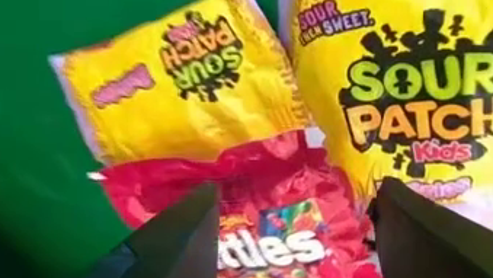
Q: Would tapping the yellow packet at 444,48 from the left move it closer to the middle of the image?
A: No
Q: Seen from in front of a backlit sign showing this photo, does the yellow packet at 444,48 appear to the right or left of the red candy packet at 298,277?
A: Right
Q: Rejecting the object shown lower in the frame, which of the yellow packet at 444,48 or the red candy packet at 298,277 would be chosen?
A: The yellow packet
